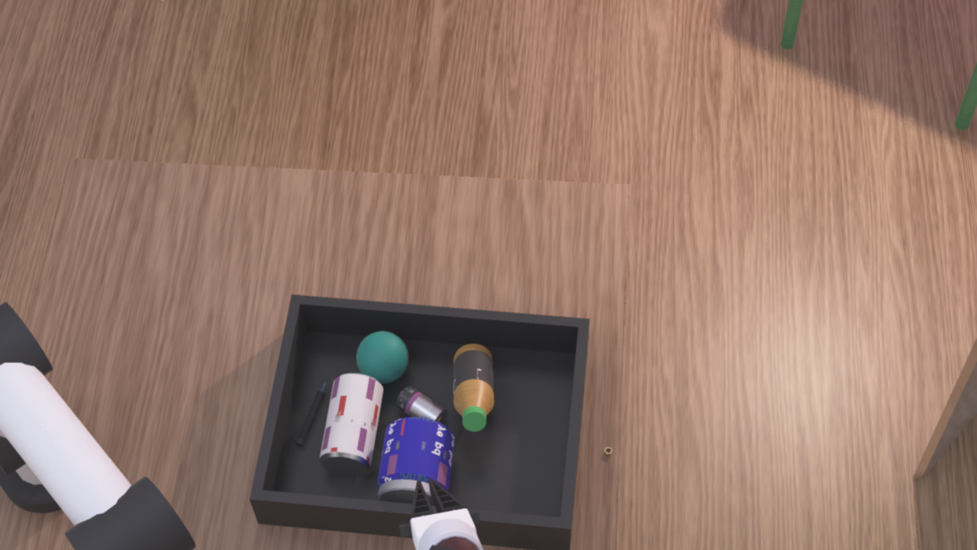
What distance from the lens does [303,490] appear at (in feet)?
6.844

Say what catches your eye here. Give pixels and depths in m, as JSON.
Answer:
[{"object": "ball", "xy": [382, 357], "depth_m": 2.115}, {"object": "battery", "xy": [420, 406], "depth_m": 2.111}]

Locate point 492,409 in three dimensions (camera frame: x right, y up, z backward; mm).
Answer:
(6, -179, -2142)

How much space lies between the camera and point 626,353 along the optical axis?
9.439ft

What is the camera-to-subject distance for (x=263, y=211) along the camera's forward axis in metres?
2.326

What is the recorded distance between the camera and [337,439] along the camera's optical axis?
6.730 ft

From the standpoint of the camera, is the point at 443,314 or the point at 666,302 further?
the point at 666,302

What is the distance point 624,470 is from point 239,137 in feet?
3.354

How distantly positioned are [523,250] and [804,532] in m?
0.778

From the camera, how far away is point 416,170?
310.4 cm

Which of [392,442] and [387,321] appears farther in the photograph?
[387,321]

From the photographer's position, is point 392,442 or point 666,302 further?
point 666,302

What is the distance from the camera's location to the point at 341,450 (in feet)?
6.699

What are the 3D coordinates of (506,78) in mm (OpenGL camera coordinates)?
(36, 392, -3220)

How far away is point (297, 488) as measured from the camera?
2.088m

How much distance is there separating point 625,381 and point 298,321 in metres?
0.860

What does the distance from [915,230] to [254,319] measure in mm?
1366

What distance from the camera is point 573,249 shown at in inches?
89.68
